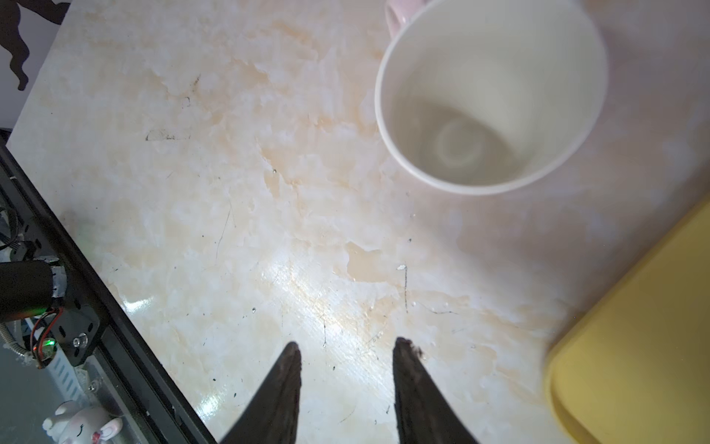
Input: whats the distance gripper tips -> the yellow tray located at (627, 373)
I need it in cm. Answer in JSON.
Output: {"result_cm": 18.8}
